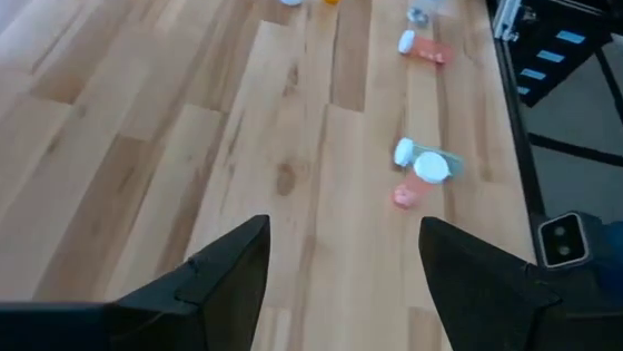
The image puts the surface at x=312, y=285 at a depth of 287 mm.
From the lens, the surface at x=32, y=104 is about 311 mm away.
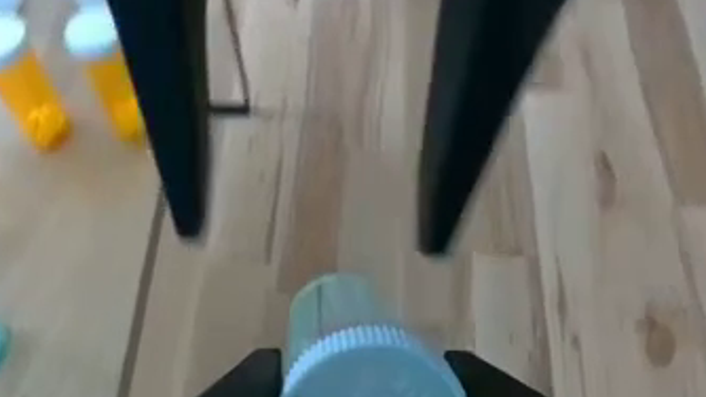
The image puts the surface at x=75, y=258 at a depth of 291 mm.
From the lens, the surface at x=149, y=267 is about 295 mm away.
